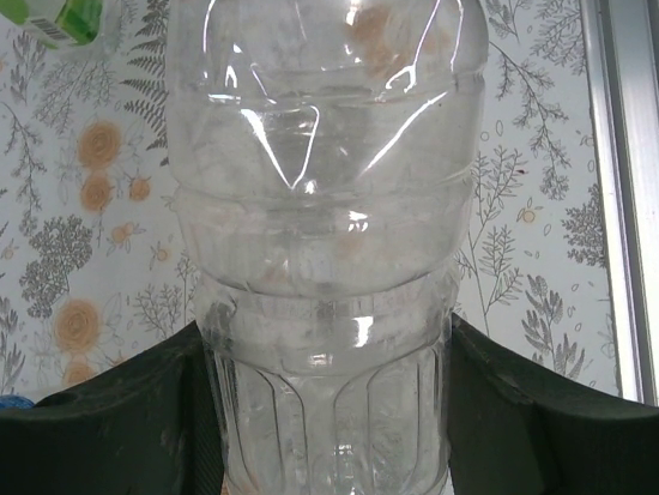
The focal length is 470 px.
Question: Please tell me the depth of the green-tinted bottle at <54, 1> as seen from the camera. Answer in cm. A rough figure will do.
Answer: 34 cm.

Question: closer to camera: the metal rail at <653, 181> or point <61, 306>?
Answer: The metal rail at <653, 181>.

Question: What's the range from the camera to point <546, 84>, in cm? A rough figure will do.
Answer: 32 cm.

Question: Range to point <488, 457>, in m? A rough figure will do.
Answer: 0.09 m.

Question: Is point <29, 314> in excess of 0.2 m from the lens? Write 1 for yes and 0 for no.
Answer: 1

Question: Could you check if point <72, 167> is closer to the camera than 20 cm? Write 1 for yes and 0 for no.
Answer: 0

